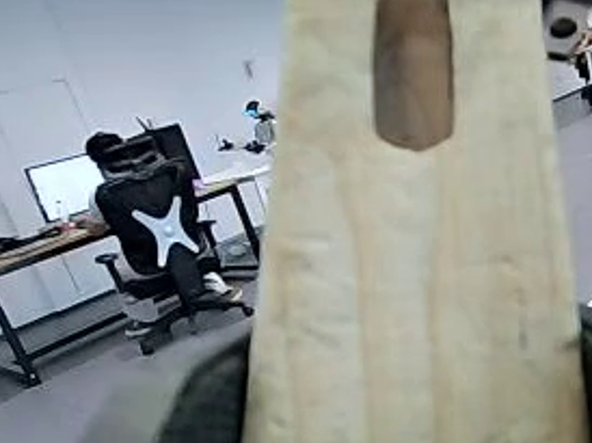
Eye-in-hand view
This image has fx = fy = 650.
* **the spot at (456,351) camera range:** 7.4 cm.
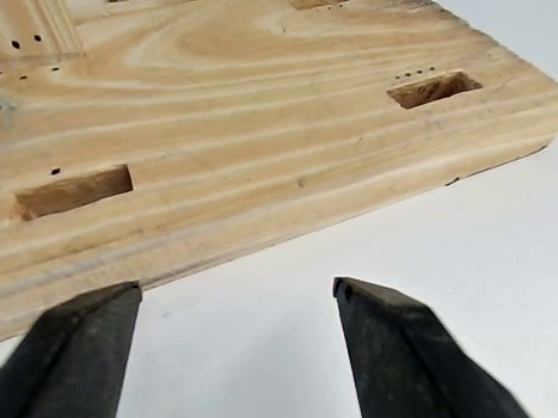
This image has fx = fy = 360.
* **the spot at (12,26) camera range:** 15.6 cm.
